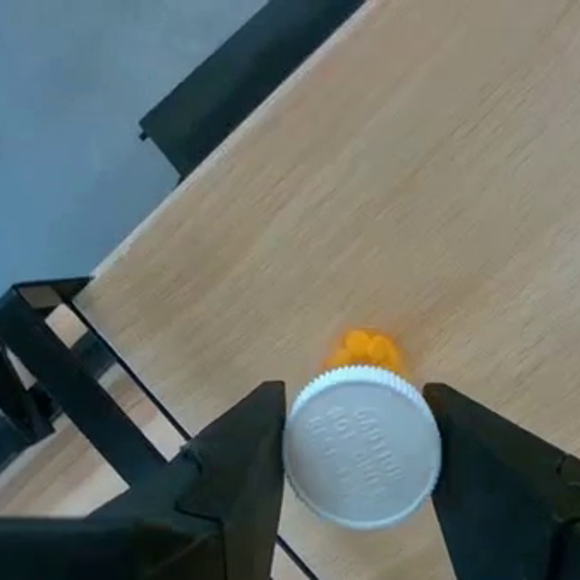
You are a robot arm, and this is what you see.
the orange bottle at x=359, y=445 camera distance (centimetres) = 9
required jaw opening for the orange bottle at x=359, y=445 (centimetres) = 3
